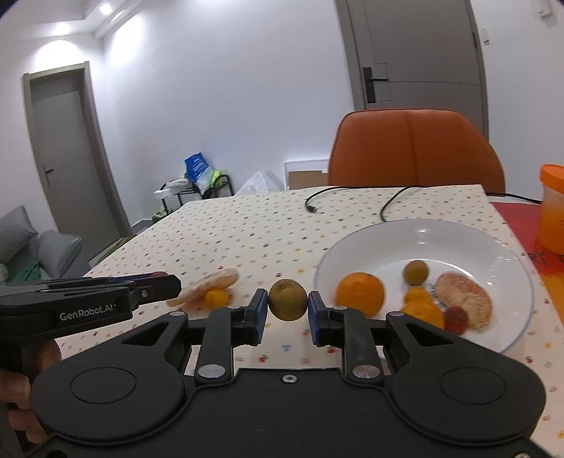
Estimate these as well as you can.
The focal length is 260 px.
The point at (x=119, y=161) is at a depth of 2.29 meters.
The point at (x=291, y=367) is at a depth of 0.19 meters.
The point at (x=149, y=157) is at a depth of 2.18 meters.
The point at (x=304, y=59) is at a depth of 1.41 meters.
The point at (x=329, y=314) is at a depth of 0.10 meters.
The point at (x=347, y=111) is at a depth of 1.50 meters.
As far as I can tell, the point at (x=248, y=157) is 1.87 meters from the camera.
